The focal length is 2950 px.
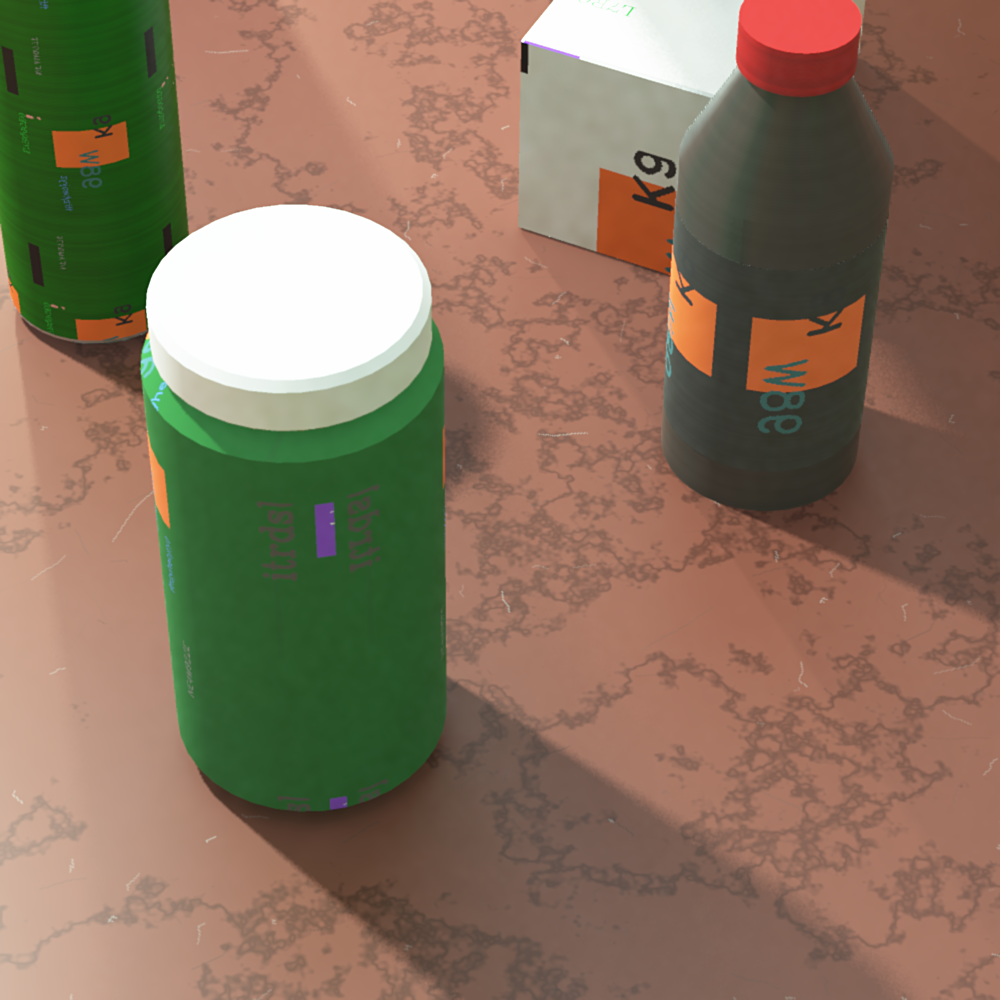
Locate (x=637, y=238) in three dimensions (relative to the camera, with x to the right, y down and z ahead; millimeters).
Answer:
(40, -77, 867)

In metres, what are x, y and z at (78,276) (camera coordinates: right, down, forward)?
(-0.118, -0.063, 0.825)

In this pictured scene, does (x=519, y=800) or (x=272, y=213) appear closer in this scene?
(x=272, y=213)

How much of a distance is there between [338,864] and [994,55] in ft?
1.266

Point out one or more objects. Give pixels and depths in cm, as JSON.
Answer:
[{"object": "jar", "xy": [300, 503], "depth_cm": 64.4}]

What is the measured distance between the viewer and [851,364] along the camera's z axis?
776mm

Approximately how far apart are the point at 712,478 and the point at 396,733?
5.36 inches

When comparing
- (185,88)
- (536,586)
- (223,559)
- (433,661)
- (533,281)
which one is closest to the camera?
(223,559)

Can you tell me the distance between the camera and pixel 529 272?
87.2 cm

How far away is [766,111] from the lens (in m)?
0.725

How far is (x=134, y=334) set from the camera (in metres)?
0.844

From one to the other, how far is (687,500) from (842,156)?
0.119 m

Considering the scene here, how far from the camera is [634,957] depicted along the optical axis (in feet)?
2.283

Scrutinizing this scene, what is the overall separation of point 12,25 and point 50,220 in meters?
0.064

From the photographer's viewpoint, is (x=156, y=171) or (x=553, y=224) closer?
(x=156, y=171)

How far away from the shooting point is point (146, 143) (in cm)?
80.3

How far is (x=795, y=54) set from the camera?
71.0 centimetres

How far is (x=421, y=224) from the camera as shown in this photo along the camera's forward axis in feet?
2.913
